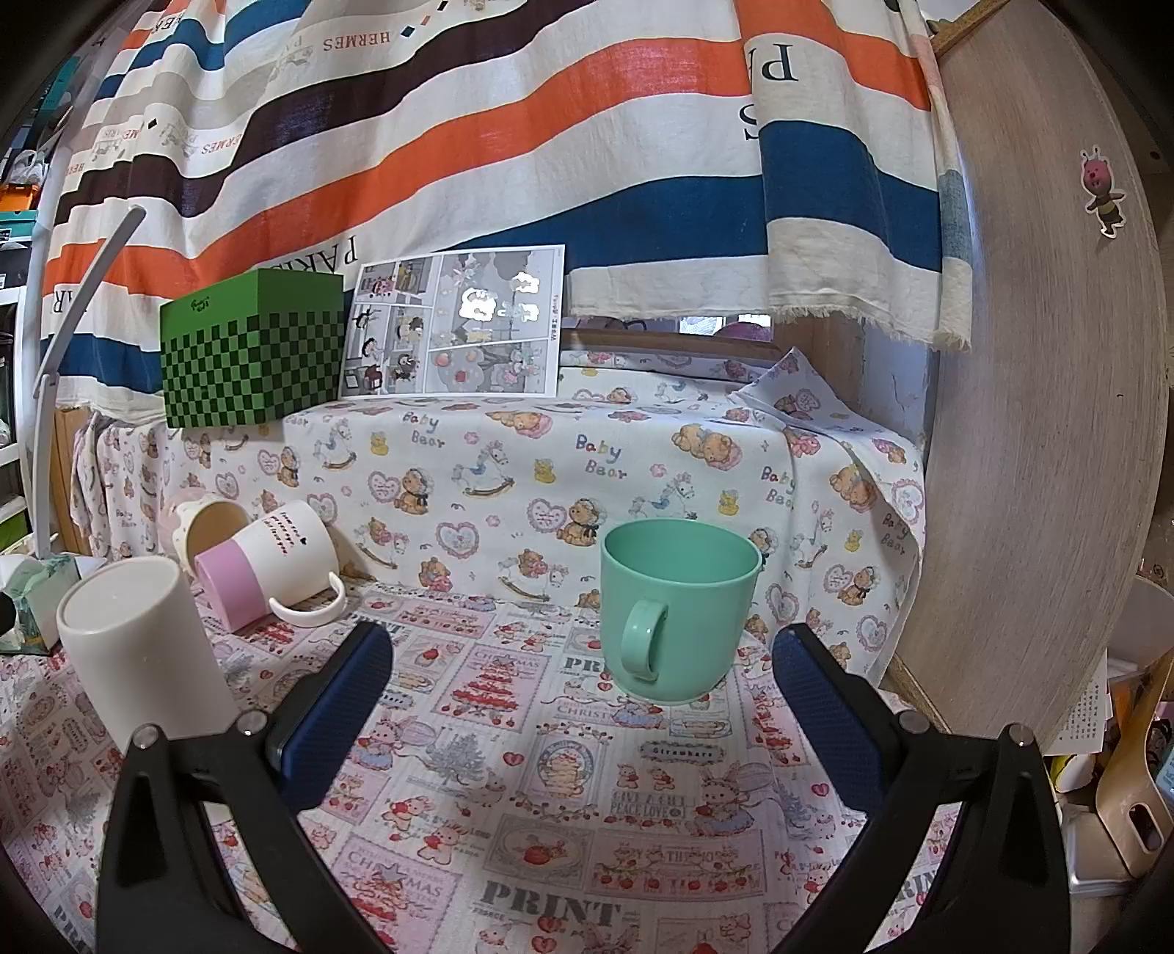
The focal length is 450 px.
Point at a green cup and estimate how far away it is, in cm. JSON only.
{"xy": [676, 607], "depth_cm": 20.9}
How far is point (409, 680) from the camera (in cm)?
24.7
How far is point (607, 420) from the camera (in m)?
0.302
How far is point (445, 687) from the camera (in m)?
0.246
